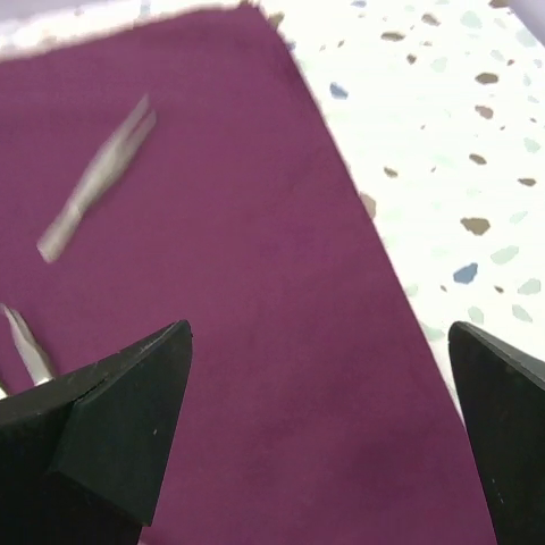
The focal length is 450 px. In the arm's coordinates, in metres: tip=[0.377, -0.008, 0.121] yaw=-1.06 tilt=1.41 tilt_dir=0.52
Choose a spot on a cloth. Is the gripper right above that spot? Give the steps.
Cloth: pixel (320, 436)
Going straight down, the gripper lands at: (328, 411)
Error right in the image ~ -0.005 m
Error up in the image ~ -0.012 m
Image right, in the arm's axes = (cos(yaw), sin(yaw)) = (cos(-1.06), sin(-1.06)) = (0.489, -0.872)
Image up, in the arm's axes = (-sin(yaw), cos(yaw)) = (0.872, 0.489)
Move = error right * image right + error up * image up = -0.005 * (0.489, -0.872) + (-0.012) * (0.872, 0.489) = (-0.013, -0.002) m
Goal = tip + move = (0.377, -0.008) + (-0.013, -0.002) = (0.364, -0.010) m
Length of the move = sqrt((-0.013)**2 + (-0.002)**2) = 0.013 m
Lined up (within 0.02 m)? 0.013 < 0.02, so yes
